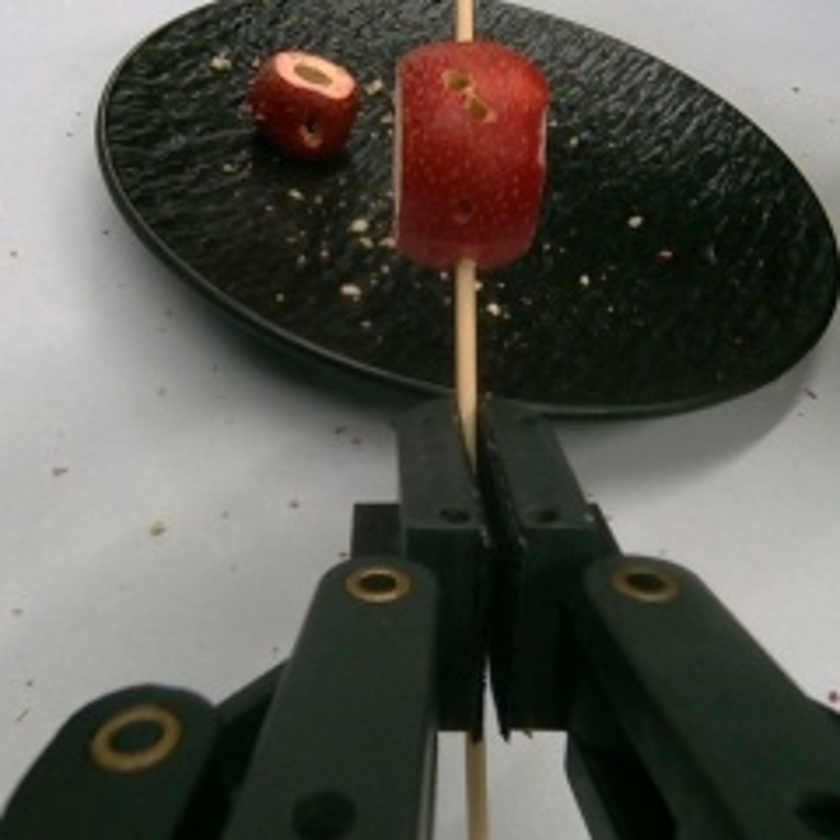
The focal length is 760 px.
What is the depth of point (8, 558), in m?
0.138
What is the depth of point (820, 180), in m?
0.287
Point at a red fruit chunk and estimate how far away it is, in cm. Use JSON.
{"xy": [302, 89], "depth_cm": 20.3}
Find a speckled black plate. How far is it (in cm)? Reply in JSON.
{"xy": [663, 306], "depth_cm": 19.8}
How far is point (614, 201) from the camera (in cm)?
23.3
